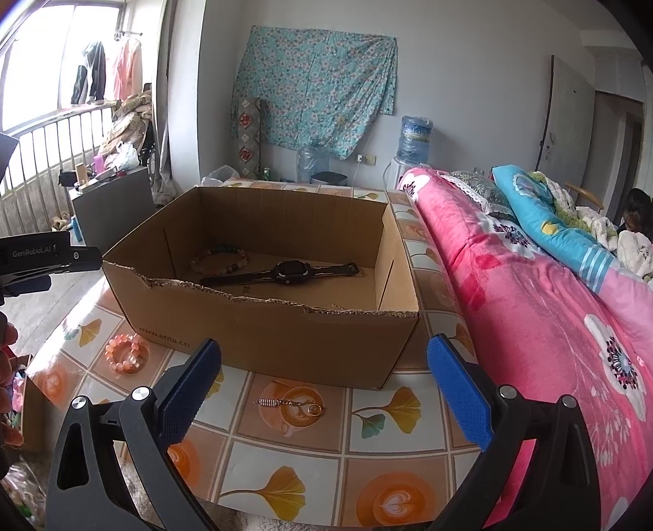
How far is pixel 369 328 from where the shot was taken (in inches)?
7.05

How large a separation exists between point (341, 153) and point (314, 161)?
0.853ft

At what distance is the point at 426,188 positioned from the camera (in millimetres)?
725

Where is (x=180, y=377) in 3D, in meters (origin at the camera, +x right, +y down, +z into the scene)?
(-0.049, 0.038, 0.071)

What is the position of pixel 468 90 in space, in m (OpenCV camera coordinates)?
(1.190, -1.461, 1.532)

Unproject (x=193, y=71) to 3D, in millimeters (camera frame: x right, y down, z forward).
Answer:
(-893, -1322, 1199)

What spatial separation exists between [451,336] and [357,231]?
0.20 m

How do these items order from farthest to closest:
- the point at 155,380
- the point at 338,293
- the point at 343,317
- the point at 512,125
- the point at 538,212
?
the point at 512,125 > the point at 538,212 > the point at 338,293 > the point at 155,380 > the point at 343,317

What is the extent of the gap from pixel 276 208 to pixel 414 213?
0.38 meters

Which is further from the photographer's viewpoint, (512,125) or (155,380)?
(512,125)

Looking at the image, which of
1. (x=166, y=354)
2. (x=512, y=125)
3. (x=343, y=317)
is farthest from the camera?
(x=512, y=125)

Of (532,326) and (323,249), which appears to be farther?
(323,249)

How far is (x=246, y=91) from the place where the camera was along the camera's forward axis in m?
1.74

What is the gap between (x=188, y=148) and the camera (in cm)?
153.2

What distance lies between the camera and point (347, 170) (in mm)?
2094

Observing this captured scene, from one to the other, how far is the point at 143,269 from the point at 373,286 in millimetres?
310

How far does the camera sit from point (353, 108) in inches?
70.68

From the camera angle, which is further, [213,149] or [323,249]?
[213,149]

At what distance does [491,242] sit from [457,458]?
41.6 cm

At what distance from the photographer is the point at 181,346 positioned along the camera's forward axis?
0.23 metres

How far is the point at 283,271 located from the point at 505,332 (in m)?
0.32

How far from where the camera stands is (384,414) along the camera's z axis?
0.694 feet

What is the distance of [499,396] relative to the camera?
59 mm
